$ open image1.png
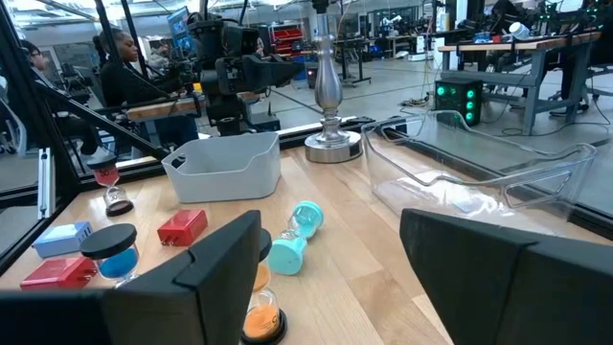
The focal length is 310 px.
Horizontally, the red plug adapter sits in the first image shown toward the left.
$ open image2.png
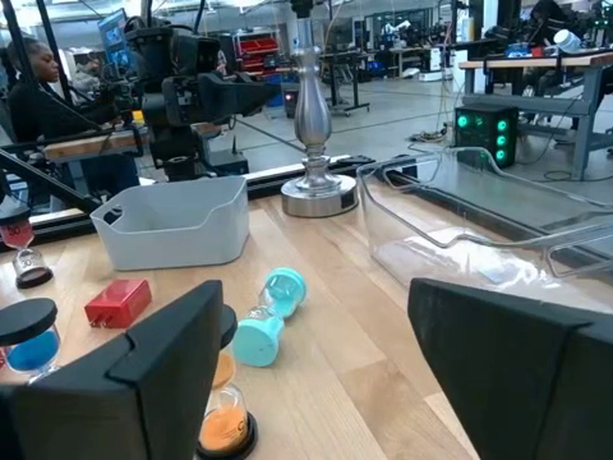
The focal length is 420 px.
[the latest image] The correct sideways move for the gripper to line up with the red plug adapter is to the left.
